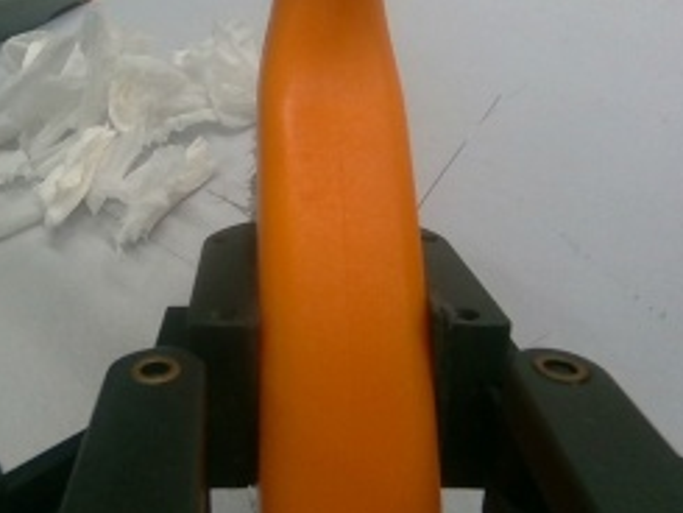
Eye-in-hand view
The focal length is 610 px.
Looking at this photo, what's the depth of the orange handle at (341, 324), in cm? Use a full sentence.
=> The orange handle at (341, 324) lies at roughly 8 cm from the camera.
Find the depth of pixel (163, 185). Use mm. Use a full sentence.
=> Relative to the camera, pixel (163, 185) sits at a depth of 242 mm.
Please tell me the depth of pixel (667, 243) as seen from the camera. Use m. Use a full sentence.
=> From the viewpoint of this photo, pixel (667, 243) is 0.23 m away.
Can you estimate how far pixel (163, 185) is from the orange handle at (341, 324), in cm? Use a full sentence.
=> As the crow flies, the orange handle at (341, 324) to pixel (163, 185) is 18 cm.
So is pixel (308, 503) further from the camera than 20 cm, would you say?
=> no
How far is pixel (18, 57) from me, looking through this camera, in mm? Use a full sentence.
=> Looking through the camera, pixel (18, 57) is about 304 mm away.
